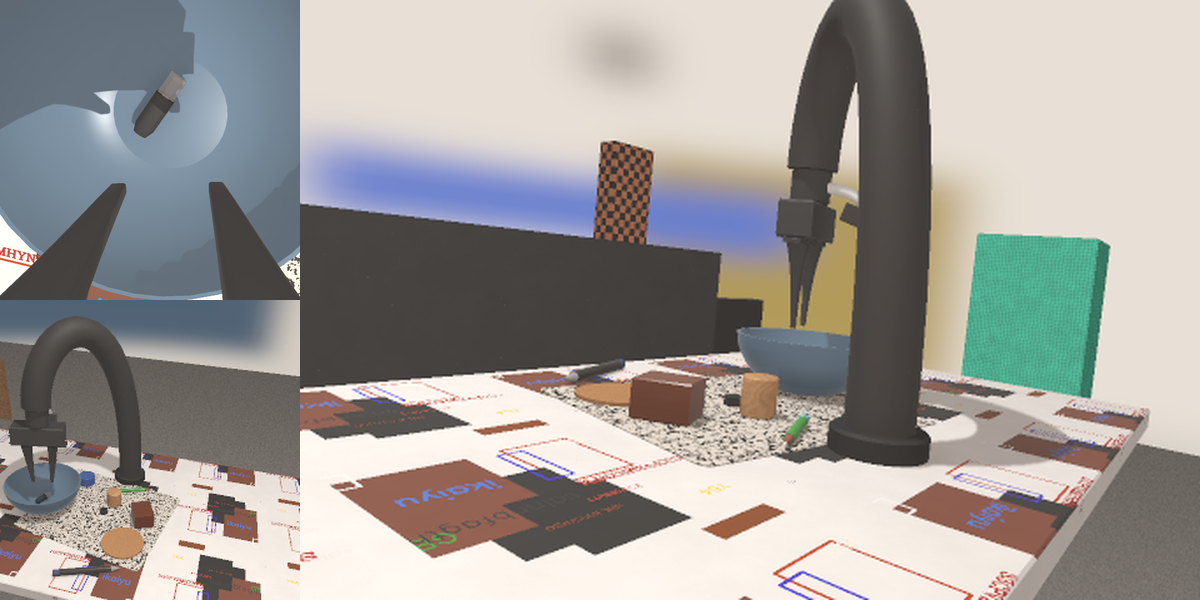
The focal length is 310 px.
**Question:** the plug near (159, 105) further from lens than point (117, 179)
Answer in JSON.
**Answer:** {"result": false}

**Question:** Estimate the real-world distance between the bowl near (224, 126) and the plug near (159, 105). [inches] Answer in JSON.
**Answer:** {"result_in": 1.9}

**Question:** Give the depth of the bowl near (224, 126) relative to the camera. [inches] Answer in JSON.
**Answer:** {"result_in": 8.1}

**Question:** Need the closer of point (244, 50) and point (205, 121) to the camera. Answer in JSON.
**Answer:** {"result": "point (244, 50)"}

